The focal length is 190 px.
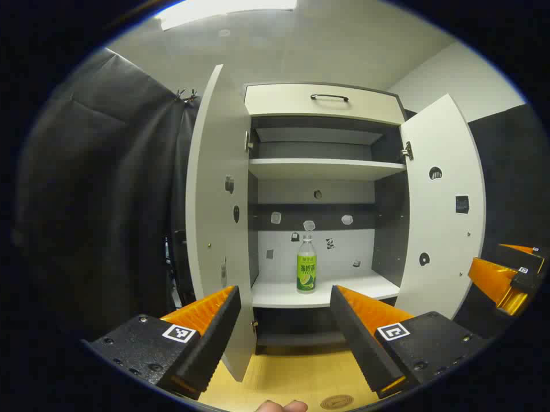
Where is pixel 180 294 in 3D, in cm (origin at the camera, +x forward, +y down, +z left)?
(70.7, 48.0, 46.3)

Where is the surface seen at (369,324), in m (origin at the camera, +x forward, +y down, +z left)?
(0.075, 0.079, -0.054)

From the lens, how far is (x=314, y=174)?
1.981 ft

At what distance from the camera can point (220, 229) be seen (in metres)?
0.273

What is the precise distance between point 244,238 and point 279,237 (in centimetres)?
29.8

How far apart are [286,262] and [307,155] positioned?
498 mm

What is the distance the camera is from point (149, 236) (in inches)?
23.03

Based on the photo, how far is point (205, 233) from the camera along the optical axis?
0.223 metres

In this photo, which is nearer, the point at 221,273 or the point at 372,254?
the point at 221,273

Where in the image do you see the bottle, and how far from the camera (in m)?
[306, 264], 0.508 m

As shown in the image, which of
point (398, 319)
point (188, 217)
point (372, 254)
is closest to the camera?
point (398, 319)

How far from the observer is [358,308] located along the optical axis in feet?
0.319

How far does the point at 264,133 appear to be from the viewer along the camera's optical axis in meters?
0.615

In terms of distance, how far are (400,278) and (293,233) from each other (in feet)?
1.424

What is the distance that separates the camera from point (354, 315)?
89mm

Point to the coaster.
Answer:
[336,401]

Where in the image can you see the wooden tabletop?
(291, 377)

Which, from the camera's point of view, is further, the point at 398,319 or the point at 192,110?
the point at 192,110

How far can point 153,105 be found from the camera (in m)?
0.548

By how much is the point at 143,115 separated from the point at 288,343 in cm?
108.7
